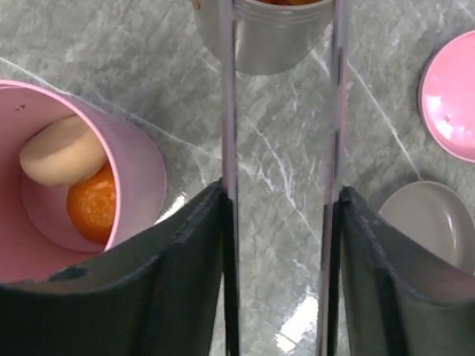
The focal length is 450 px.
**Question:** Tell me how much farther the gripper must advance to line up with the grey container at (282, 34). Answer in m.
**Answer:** It's 0.121 m.

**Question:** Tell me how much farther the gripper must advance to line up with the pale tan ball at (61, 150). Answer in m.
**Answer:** It's 0.096 m.

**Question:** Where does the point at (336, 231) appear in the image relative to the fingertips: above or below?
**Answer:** In the image, the point at (336, 231) is below the fingertips.

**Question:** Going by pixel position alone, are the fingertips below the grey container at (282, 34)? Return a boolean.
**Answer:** True.

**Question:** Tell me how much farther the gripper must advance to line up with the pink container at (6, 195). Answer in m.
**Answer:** It's 0.082 m.

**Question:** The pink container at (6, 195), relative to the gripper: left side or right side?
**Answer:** Pretty sure it's left.

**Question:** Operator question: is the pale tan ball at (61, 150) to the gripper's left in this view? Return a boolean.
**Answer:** true

